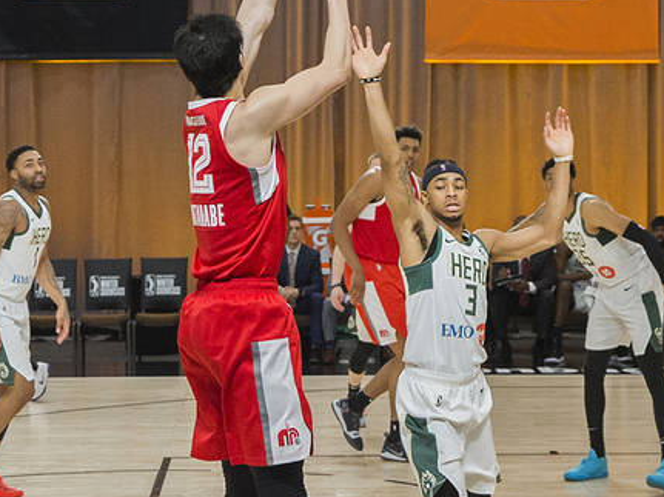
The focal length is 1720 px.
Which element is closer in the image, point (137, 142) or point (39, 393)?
point (39, 393)

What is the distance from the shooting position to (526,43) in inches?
657

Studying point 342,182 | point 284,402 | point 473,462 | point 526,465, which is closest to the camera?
point 284,402

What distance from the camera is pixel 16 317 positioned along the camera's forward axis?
8818 mm

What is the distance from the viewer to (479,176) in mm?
17249

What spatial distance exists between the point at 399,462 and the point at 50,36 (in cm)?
831

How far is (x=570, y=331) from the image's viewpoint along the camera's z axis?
15.8 metres

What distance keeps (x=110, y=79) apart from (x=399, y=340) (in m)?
8.70

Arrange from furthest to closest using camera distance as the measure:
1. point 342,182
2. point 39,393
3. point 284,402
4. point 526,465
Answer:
point 342,182
point 39,393
point 526,465
point 284,402

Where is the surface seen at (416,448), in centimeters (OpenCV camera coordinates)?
(28, 66, 574)

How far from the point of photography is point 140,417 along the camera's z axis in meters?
11.8

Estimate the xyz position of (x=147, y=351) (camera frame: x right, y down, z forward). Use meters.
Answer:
(-1.70, 0.95, 16.13)

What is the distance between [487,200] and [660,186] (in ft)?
5.75

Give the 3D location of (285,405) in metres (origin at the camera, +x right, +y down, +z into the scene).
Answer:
(-0.13, 0.43, 4.81)

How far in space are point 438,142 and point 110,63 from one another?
11.1ft

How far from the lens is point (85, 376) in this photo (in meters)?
14.4

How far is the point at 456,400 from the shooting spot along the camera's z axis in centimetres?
569

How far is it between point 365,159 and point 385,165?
11943 mm

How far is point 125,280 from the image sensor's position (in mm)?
15728

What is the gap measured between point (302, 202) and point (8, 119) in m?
3.05

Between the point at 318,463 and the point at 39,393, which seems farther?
the point at 39,393

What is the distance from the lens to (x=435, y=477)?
5.68 meters
